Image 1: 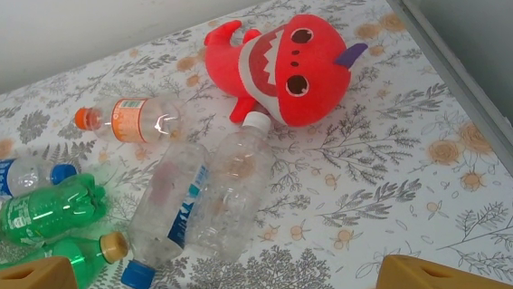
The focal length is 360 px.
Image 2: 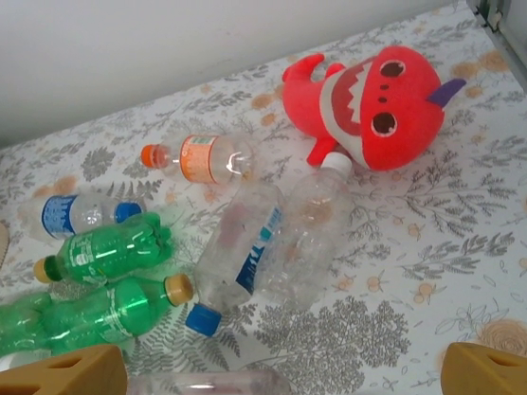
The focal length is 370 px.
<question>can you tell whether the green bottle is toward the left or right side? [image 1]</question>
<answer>left</answer>
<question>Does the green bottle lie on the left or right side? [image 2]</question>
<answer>left</answer>
